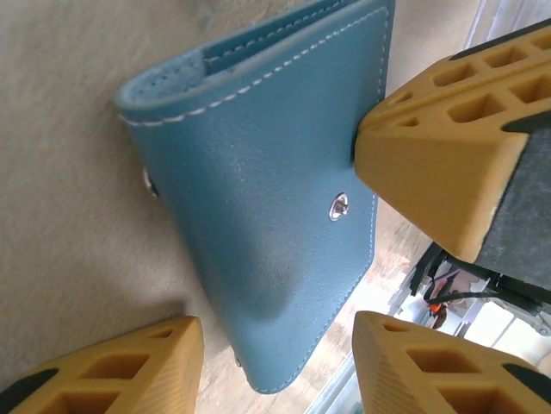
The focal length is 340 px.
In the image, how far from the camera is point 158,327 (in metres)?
0.082

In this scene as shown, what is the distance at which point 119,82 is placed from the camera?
0.054 meters

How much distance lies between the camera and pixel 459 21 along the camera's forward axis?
0.158 meters

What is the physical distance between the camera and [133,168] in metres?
0.063

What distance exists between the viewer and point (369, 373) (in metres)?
0.080

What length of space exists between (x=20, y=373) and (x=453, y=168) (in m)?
0.097

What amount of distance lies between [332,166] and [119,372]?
71 millimetres

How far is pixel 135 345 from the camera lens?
74mm

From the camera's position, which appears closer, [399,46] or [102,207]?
[102,207]

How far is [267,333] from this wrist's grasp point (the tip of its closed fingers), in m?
0.008

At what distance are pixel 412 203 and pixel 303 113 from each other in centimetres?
3.8

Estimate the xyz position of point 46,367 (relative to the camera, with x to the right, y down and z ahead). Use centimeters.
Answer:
(-4.4, 3.2, 6.5)

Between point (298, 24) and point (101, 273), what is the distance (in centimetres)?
6.6

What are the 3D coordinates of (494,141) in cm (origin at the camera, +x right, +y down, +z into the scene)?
(4.3, -1.2, 6.5)

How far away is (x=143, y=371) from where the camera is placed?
64 mm

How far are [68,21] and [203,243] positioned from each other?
0.140 feet

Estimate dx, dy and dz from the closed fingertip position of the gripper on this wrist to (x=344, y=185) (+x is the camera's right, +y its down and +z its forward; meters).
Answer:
(0.021, -0.040, 0.009)

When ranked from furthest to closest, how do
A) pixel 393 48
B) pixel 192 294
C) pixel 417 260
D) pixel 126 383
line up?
1. pixel 417 260
2. pixel 393 48
3. pixel 192 294
4. pixel 126 383

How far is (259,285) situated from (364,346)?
0.100ft

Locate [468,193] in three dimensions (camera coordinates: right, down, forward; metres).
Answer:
(0.043, -0.002, 0.073)

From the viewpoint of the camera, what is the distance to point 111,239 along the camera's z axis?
6.6cm

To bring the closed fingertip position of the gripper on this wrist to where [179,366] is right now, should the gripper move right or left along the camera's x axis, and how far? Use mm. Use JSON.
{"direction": "left", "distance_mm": 22}

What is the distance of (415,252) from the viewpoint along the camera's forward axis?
1.153 ft

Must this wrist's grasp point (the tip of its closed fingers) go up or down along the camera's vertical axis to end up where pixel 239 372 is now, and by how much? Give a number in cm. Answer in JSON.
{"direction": "down", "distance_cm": 3.6}

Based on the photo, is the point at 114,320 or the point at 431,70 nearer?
the point at 114,320

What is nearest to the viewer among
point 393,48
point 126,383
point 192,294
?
point 126,383
